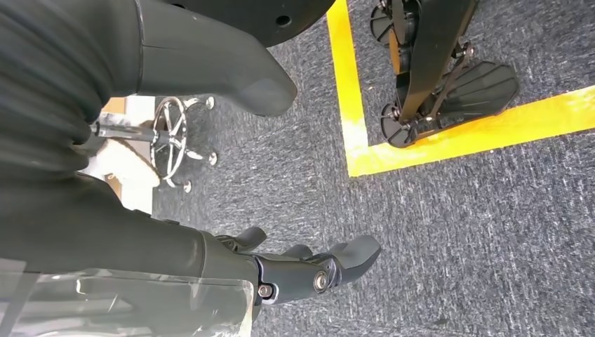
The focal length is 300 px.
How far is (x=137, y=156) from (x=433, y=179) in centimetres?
92.2

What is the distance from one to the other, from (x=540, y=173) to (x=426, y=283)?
253 mm

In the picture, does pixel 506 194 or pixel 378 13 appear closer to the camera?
pixel 506 194

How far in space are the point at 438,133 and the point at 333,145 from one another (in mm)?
231

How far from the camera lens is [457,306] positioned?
50.1 centimetres

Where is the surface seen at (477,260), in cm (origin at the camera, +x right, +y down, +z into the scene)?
(29.4, 14.2, 48.7)

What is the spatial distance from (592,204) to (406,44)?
0.340 metres

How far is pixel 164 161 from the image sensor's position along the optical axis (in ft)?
3.880

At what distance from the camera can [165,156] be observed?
3.848 feet

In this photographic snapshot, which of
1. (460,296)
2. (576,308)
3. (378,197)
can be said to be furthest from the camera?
(378,197)

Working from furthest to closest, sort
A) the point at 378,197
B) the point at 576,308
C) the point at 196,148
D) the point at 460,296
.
the point at 196,148 → the point at 378,197 → the point at 460,296 → the point at 576,308

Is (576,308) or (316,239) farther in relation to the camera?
(316,239)

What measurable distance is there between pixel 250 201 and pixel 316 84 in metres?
0.382

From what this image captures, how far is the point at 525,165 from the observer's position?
45.1 centimetres

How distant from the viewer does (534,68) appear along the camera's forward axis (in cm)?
45.0

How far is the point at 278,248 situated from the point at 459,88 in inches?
21.85

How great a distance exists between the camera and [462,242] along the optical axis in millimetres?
503

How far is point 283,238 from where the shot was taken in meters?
0.788

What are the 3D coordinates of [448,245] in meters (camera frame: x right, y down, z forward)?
(0.262, 0.125, 0.517)

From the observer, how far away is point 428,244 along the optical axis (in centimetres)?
54.0

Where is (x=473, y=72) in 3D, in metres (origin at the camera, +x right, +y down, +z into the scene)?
(0.291, -0.164, 0.491)

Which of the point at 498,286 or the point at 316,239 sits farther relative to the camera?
the point at 316,239

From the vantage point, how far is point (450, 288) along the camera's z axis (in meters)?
0.511
